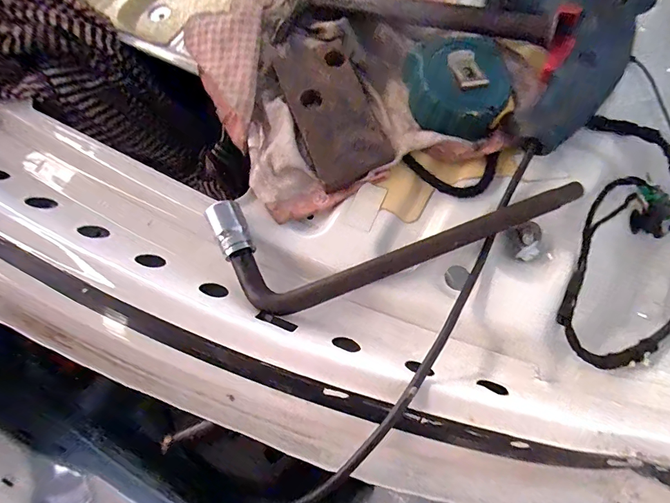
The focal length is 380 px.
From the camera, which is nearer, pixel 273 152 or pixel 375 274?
pixel 375 274

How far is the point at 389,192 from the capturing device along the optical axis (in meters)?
0.30

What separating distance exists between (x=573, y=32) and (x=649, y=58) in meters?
0.15

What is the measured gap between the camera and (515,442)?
21.5 centimetres

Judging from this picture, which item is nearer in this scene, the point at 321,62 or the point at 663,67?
the point at 321,62

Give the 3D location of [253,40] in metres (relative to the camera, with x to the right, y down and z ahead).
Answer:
(-0.067, -0.175, 0.325)

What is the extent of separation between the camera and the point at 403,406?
0.22 metres

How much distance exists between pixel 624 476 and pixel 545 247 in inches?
6.36

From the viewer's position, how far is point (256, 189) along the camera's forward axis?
29.6 centimetres

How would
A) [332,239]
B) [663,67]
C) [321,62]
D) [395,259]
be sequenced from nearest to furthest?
[395,259] → [332,239] → [321,62] → [663,67]

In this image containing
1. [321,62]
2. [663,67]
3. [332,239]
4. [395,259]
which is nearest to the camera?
[395,259]

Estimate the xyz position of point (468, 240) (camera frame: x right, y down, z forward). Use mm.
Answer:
(97, -8, 269)

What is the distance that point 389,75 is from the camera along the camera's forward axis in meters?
0.33

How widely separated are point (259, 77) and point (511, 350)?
0.29 m

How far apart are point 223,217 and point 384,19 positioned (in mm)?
230

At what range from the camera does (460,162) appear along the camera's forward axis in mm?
305

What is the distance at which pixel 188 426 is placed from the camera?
0.75m

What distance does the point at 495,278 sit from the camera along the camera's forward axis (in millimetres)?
273

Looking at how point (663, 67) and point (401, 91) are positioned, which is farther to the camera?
point (663, 67)

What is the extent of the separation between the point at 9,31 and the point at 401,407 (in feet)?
1.35

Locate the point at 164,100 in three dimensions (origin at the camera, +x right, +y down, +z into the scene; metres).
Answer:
(-0.174, -0.155, 0.411)

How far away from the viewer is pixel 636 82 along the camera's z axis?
1.093 feet

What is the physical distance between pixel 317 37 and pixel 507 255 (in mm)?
249
